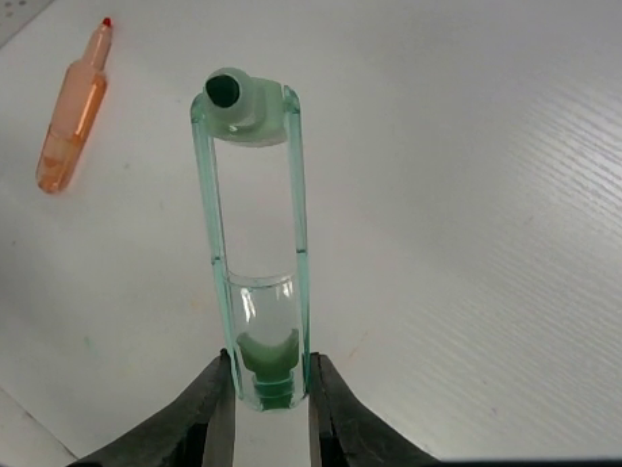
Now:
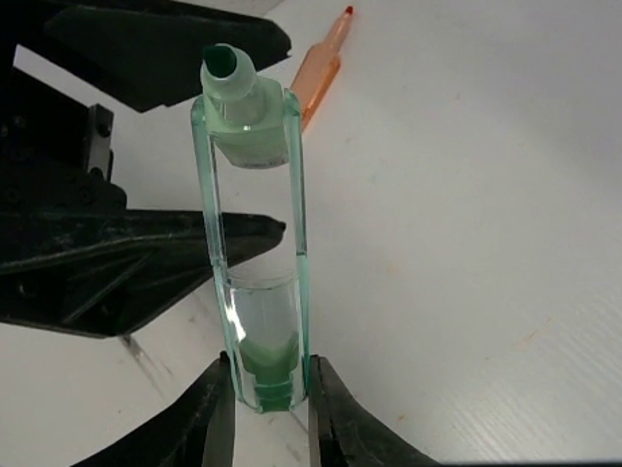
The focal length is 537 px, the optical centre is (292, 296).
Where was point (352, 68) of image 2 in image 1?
[120, 86]
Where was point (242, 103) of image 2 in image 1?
moved
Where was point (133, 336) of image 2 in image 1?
out of view
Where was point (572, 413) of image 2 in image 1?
[405, 432]
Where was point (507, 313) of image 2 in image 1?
[322, 334]
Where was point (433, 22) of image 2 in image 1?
[198, 29]
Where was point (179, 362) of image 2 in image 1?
out of view
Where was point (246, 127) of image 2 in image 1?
moved
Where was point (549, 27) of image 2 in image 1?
[314, 26]
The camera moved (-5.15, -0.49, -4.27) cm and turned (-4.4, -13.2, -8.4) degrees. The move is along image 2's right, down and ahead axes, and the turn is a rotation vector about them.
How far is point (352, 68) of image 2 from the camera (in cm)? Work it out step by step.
Same point in image 1: (120, 86)
Lens distortion: small
Without the rotation = (120, 86) rotated by (4.4, 13.2, 8.4) degrees = (280, 32)
Disparity in x = 280 - 352 = -72 px
Pixels from centre = 280 - 292 = -12 px
Depth = (focal length · move right - pixels from centre · move ahead) / disparity = (537 · (-5.15) - (-12) · (-4.27)) / (-72) = (-2765.55 - 51.24) / (-72) = -2816.79 / (-72) = 39.1 cm
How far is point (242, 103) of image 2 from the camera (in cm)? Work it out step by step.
Same point in image 1: it moved, so can't triangulate
Depth ≈ 12.3 cm
